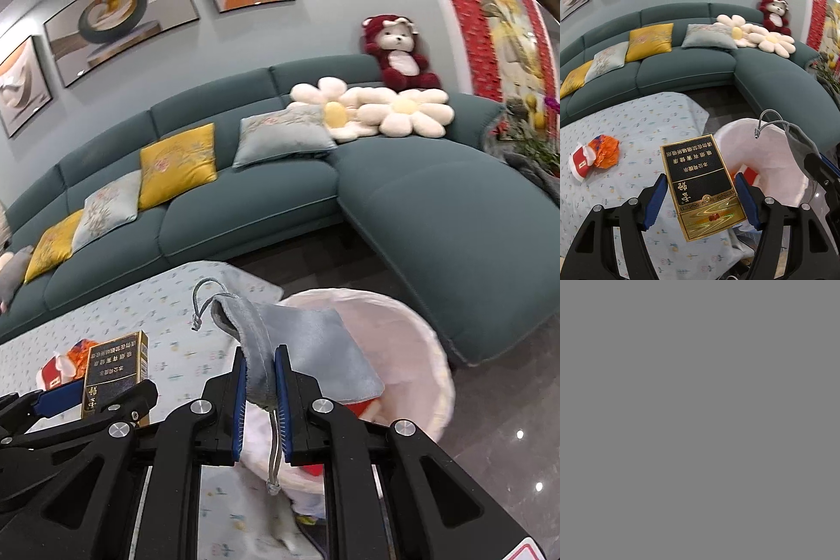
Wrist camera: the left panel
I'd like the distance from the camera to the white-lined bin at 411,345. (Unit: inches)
11.5 inches

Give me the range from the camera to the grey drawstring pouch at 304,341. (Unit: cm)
14.7 centimetres

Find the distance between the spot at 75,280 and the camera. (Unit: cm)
89.2 centimetres

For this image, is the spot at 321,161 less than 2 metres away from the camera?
Yes

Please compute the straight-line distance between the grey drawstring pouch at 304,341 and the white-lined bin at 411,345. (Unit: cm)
21.1 centimetres

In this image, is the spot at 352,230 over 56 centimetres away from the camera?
Yes

